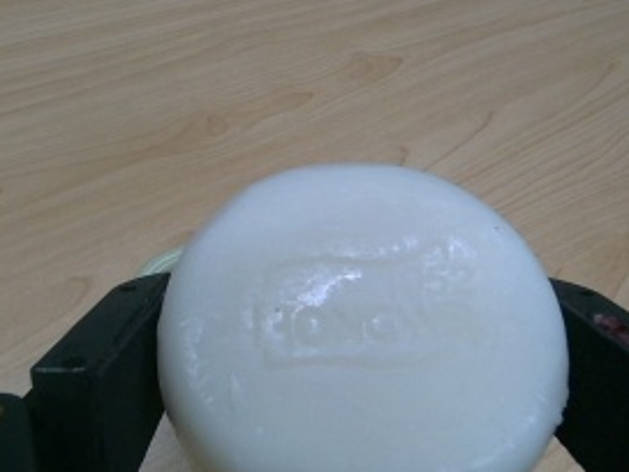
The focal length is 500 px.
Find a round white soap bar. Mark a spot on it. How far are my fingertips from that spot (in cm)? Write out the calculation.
Where the fingertips would meet: at (341, 311), depth: about 11.4 cm
Round white soap bar: at (364, 343), depth: about 7.3 cm
Forward = object depth - fingertip depth = 7.3 - 11.4 = -4.1 cm
Right of the fingertips: about 0.0 cm
Down from the fingertips: about 0.2 cm
Straight-line distance = sqrt(forward^2 + right^2 + down^2) = sqrt((-4.1)^2 + 0.0^2 + 0.2^2) = 4.1 cm
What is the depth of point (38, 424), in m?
0.066
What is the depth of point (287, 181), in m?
0.088
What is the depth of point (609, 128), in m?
0.289
